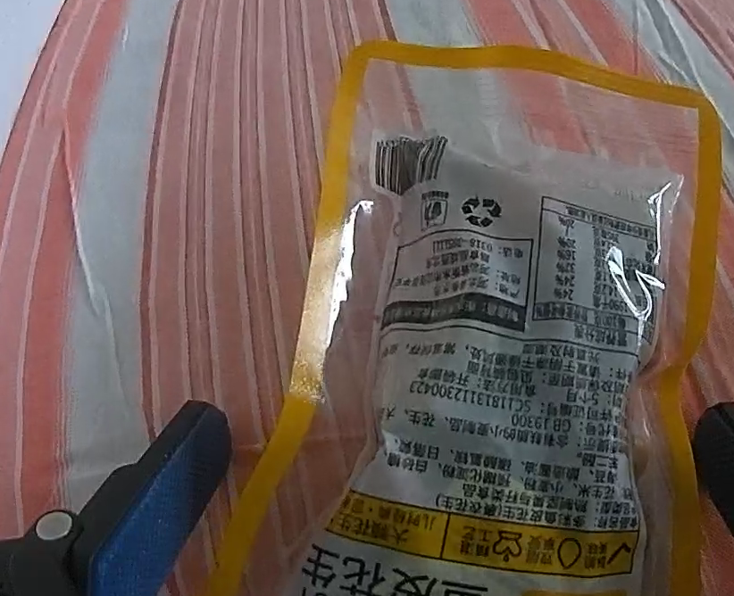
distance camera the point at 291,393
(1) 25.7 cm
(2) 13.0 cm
(2)
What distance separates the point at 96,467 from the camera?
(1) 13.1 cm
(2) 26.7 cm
(1)
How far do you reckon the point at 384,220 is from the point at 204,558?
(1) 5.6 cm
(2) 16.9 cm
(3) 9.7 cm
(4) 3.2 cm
(3)
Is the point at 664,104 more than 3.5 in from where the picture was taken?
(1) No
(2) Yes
(2)
